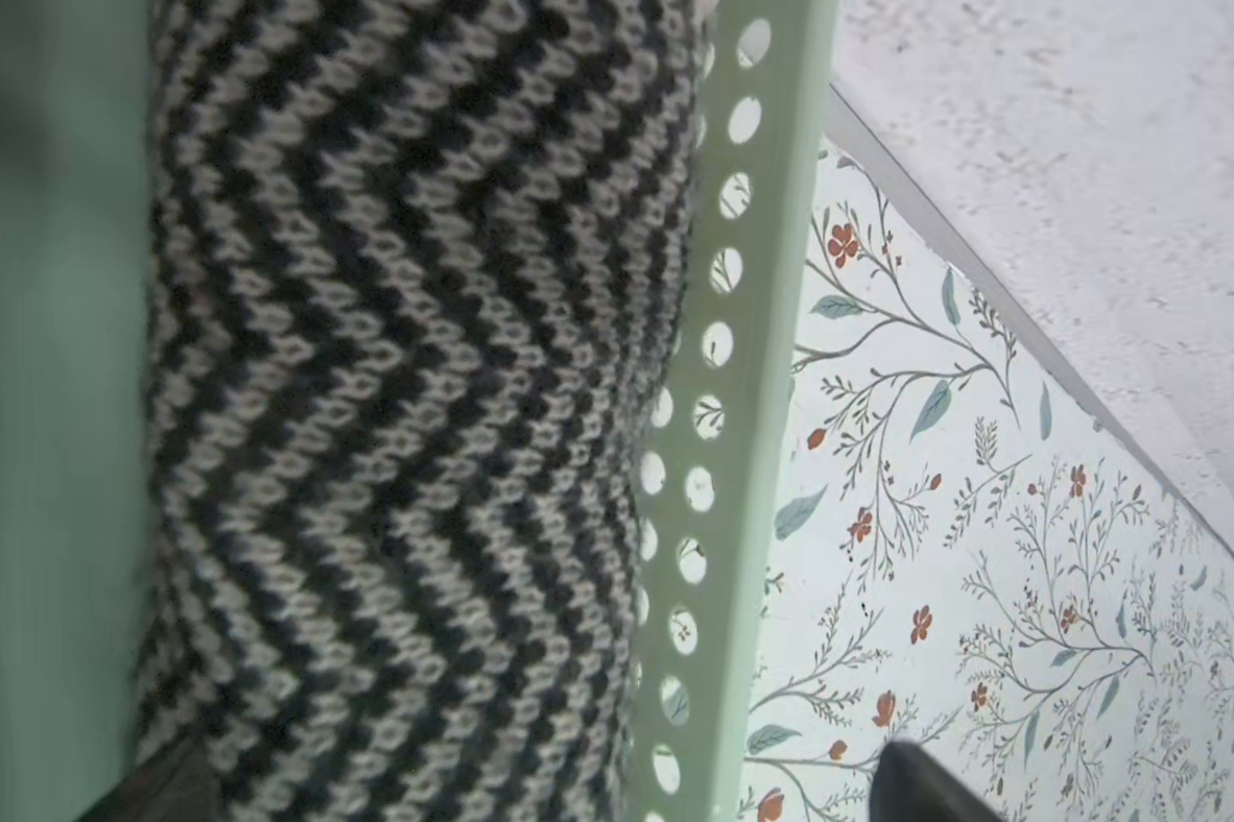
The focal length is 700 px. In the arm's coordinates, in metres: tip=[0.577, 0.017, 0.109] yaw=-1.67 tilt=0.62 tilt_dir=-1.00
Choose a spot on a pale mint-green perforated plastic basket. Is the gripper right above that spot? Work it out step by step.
Pale mint-green perforated plastic basket: pixel (780, 220)
Going straight down, the gripper lands at: (539, 753)
Gap right in the image ~ 0.050 m
Gap up in the image ~ 0.074 m
Image right, in the arm's axes = (cos(yaw), sin(yaw)) = (cos(-1.67), sin(-1.67)) = (-0.099, -0.995)
Image up, in the arm's axes = (-sin(yaw), cos(yaw)) = (0.995, -0.099)
Move = gap right * image right + gap up * image up = 0.050 * (-0.099, -0.995) + 0.074 * (0.995, -0.099) = (0.069, -0.057) m
New position = tip + move = (0.577, 0.017) + (0.069, -0.057) = (0.646, -0.040) m
Length of the move = sqrt(0.069**2 + (-0.057)**2) = 0.089 m
Lined up (within 0.02 m)? 0.089 >= 0.02, so no
